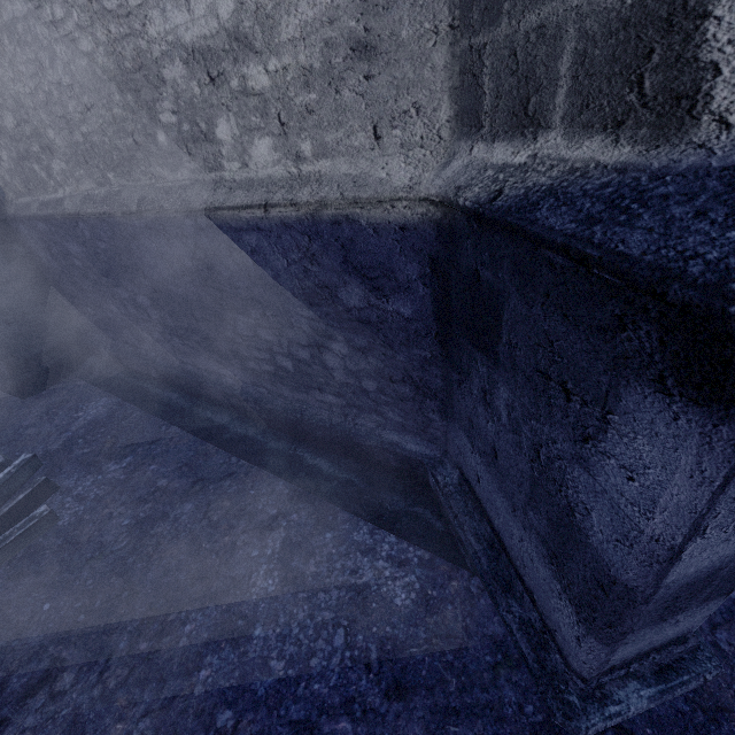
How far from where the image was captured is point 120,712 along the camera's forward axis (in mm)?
2293

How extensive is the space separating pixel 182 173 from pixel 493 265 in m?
2.65

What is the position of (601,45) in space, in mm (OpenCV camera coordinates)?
(593, -817, 933)

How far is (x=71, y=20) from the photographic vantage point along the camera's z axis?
8.55 ft

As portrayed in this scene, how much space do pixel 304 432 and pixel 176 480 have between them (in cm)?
142

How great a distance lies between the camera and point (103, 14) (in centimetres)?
243

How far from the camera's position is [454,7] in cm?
147

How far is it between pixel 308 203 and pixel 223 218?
2.65ft

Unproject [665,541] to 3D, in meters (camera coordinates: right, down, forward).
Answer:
(0.82, 0.48, 1.01)

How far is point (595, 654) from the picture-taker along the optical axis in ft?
4.91

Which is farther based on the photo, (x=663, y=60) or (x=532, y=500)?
(x=532, y=500)

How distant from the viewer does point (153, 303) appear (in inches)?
160

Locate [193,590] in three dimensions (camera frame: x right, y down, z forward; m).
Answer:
(-1.35, 1.73, 2.85)

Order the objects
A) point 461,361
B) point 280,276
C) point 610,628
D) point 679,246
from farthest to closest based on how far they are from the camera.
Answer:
1. point 280,276
2. point 461,361
3. point 610,628
4. point 679,246

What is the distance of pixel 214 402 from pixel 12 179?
149 inches

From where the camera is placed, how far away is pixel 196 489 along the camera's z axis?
366cm

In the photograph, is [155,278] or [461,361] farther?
[155,278]

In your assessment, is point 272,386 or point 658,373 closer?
point 658,373

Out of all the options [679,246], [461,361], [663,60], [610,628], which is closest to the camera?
[679,246]

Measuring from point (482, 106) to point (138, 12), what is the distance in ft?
7.70

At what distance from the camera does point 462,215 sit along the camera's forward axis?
163 centimetres

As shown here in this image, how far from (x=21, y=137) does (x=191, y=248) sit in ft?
9.10

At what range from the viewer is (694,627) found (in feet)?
5.61
